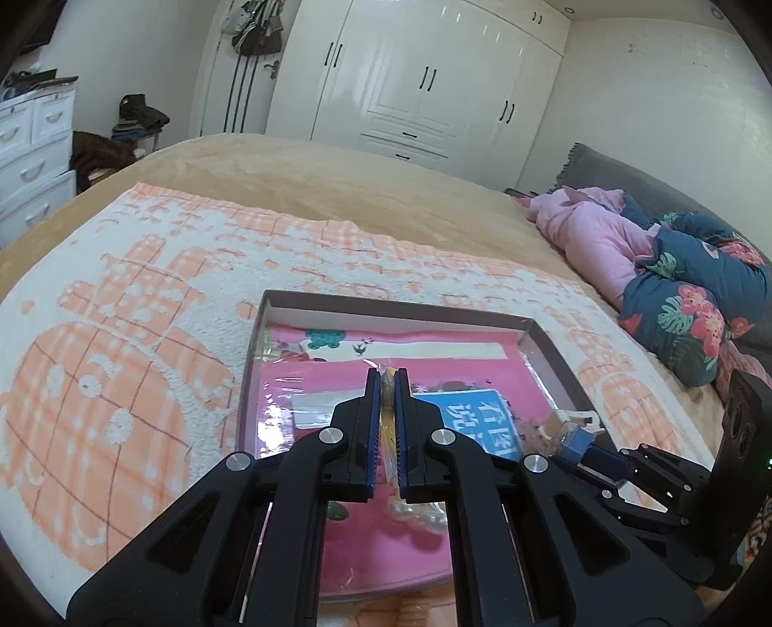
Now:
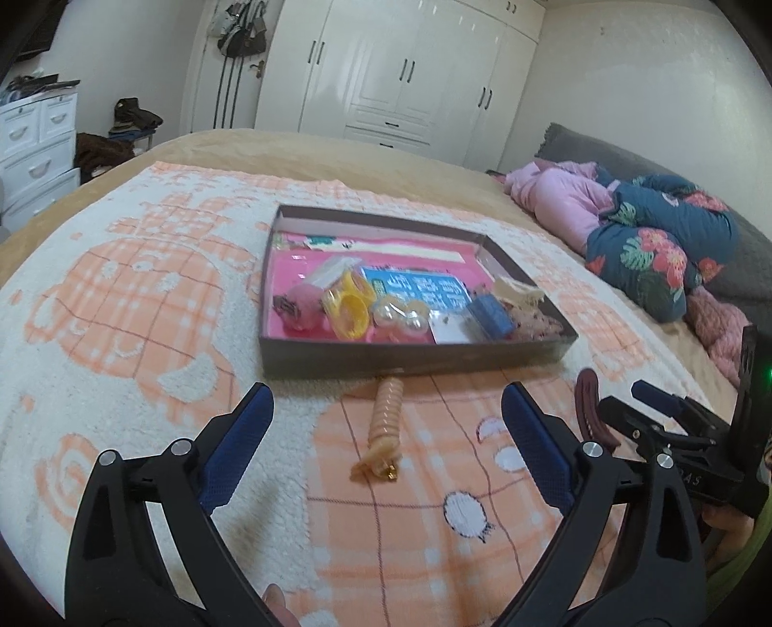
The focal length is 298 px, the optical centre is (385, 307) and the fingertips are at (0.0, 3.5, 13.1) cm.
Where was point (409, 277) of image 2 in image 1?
[442, 404]
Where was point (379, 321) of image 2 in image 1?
[393, 515]
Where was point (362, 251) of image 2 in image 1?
[380, 357]
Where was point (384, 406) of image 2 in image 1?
[410, 619]
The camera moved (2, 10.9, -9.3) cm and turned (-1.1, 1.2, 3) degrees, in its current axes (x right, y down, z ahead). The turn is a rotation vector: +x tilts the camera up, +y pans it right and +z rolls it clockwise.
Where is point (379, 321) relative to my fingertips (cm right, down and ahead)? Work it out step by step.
Same point in image 1: (393, 515)
Lens distortion: too large to triangulate
Depth by eye ~ 23.3 cm
Right of the camera = (x - centre x) * depth / focal length = (379 - 385) * 23.3 / 298 = -0.5 cm
Down from the camera = (y - centre y) * depth / focal length = (321 - 307) * 23.3 / 298 = 1.1 cm
From the fingertips = (right, down, depth) - fingertips = (-0.5, 1.1, 23.3) - (0.0, 3.5, 13.1) = (-0.5, -2.4, 10.2) cm
Between the fingers? no
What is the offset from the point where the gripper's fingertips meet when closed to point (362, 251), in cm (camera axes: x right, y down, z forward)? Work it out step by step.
Same point in image 1: (380, 357)
Lens distortion: small
With the camera's turn undone = (380, 357) rotated by (1.1, -1.2, -3) degrees = (376, 352)
Parallax in y = 352 - 251 = 101 px
Pixels from centre = 352 - 307 = 45 px
Depth = (focal length * move down - pixels from centre * move ahead) / parallax = (298 * 10.9 - 45 * (-9.3)) / 101 = (3248.2 - (-418.5)) / 101 = 3666.7 / 101 = 36.3 cm
Right of the camera ~ -2.8 cm
Down from the camera ~ -7.0 cm
From the fingertips = (right, down, depth) - fingertips = (-2.8, -7.0, 36.3) - (0.0, 3.5, 13.1) = (-2.8, -10.5, 23.2) cm
Between the fingers? no
